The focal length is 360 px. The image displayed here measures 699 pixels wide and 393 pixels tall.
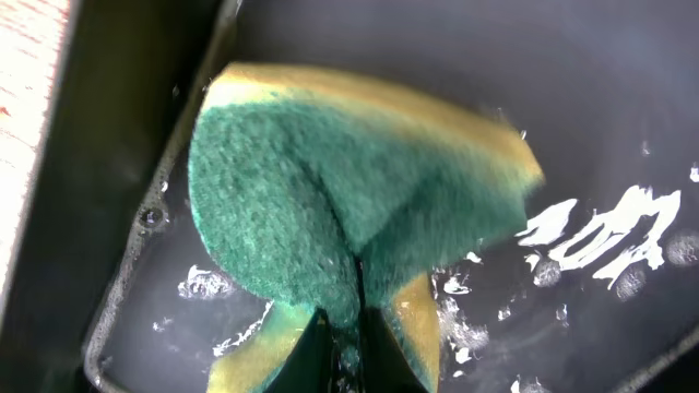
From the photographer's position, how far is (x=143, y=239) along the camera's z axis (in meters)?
0.11

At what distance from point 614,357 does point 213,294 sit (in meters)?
0.14

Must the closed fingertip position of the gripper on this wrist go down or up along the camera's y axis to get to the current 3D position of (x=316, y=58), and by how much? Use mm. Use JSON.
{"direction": "up", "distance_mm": 68}

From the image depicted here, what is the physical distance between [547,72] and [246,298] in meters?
0.11

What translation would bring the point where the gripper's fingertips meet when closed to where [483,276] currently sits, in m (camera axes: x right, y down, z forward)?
(0.043, -0.009, 0.016)

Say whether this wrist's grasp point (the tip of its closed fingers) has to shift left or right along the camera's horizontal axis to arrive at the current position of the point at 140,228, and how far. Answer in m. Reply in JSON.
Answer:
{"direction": "left", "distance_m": 0.062}

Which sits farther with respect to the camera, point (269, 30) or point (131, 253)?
point (131, 253)

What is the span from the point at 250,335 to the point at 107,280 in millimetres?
48

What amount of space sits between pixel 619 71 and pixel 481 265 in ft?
0.21

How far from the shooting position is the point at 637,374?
0.13 metres

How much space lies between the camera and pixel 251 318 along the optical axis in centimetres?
11.8

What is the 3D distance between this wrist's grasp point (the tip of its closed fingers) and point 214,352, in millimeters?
59

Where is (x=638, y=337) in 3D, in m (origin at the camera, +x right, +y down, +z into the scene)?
(0.099, 0.048, 0.121)

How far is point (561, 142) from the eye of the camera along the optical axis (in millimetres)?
95

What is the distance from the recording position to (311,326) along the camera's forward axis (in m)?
0.08

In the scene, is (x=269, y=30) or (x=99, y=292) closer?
(x=269, y=30)

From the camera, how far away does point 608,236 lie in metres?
0.10

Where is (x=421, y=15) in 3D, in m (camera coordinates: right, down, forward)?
(0.017, -0.043, 0.083)

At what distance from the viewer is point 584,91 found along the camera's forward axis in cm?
9.0

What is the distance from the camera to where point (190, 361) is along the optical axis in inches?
5.00

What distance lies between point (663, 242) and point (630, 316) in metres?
0.03

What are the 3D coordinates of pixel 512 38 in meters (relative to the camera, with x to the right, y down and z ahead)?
(0.039, -0.038, 0.085)

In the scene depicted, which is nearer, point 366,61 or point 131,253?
point 366,61

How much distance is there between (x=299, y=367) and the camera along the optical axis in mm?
63
